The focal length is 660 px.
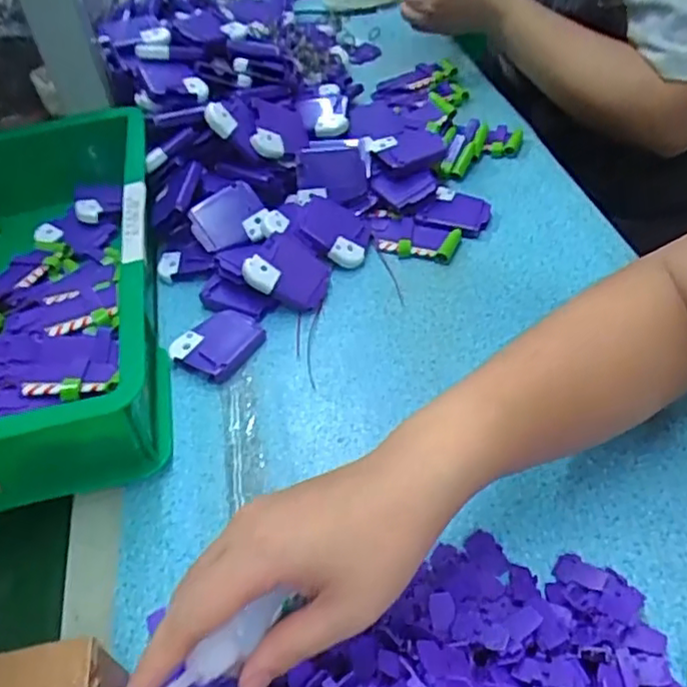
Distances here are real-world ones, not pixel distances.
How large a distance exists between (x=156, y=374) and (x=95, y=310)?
0.062 meters

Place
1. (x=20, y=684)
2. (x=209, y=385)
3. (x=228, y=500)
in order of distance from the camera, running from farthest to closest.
(x=209, y=385) > (x=228, y=500) > (x=20, y=684)

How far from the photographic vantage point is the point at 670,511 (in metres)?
0.380

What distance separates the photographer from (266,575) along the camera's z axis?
253 mm

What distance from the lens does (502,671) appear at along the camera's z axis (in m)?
0.302

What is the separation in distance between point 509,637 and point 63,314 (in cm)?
35.4

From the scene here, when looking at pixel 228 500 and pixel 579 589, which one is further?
pixel 228 500

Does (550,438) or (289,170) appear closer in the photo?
(550,438)

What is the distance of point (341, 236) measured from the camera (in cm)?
53.6

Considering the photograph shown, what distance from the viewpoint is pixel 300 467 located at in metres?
0.419

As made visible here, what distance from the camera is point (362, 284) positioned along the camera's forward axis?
1.745 ft

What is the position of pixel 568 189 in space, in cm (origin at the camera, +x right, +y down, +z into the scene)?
(21.4, -14.6, 62.4)

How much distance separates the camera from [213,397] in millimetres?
463

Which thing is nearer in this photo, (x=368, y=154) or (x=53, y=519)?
(x=53, y=519)

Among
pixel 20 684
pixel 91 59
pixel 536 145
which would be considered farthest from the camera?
pixel 536 145

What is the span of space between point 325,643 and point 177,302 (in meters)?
0.323

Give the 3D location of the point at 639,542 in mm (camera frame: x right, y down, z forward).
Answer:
(166, 112, 369)

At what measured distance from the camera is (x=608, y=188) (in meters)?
0.815

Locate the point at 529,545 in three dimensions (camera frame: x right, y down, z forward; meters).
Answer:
(0.105, 0.114, 0.372)

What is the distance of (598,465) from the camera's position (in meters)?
0.403

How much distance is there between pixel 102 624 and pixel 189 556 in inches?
2.24

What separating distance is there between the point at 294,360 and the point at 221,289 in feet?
0.282

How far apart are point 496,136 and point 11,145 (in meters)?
0.471
